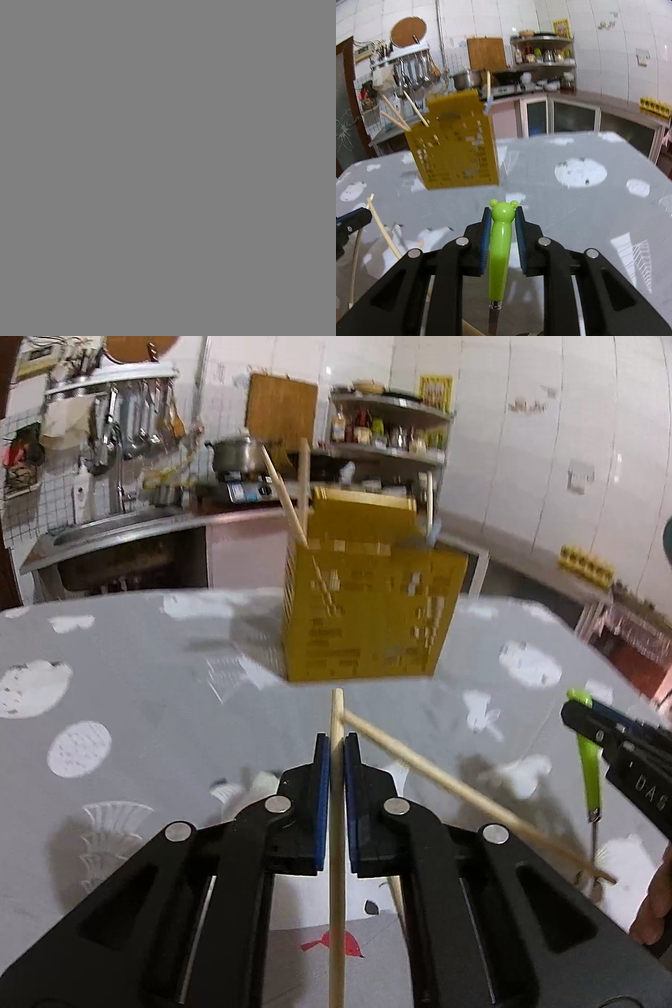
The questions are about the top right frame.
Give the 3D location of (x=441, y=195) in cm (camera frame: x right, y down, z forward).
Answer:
(-11.8, 5.1, 27.9)

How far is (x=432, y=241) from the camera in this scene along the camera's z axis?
0.630ft

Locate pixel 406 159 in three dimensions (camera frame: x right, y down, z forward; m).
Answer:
(-0.293, -0.024, 0.414)

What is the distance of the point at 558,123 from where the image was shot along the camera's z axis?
1436mm

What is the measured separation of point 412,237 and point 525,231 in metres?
0.202

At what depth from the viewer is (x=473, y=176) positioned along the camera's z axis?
0.284m

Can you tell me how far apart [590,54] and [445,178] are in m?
1.873

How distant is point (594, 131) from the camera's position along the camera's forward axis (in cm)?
107.1

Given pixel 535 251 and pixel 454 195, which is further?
pixel 454 195

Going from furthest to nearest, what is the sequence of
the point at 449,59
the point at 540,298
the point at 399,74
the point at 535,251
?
the point at 449,59 → the point at 399,74 → the point at 540,298 → the point at 535,251

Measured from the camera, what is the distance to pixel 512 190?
0.891 ft

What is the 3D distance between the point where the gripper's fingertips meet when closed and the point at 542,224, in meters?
0.100

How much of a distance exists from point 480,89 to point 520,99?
13.90 inches

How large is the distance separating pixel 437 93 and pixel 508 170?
4.608ft

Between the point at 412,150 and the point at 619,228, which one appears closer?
the point at 619,228

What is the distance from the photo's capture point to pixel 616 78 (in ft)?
3.640

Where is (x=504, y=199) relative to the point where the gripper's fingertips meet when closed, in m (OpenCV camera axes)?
(0.001, 0.013, 0.127)

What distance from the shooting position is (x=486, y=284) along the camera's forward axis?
5.53 inches

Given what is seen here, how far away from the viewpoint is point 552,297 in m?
0.040

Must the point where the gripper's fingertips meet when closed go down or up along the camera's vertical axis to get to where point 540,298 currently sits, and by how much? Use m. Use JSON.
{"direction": "down", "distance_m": 0.097}

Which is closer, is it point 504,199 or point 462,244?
point 462,244

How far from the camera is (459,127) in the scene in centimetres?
23.5

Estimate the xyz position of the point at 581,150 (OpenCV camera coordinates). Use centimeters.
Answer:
(19.1, -4.3, 35.7)

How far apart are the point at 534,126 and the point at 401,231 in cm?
140.5

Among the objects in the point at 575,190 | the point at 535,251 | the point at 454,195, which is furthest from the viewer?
the point at 454,195

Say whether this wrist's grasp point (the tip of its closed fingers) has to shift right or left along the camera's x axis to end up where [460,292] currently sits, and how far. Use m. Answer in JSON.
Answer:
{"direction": "left", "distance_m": 0.017}

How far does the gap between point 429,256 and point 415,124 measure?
27.4cm
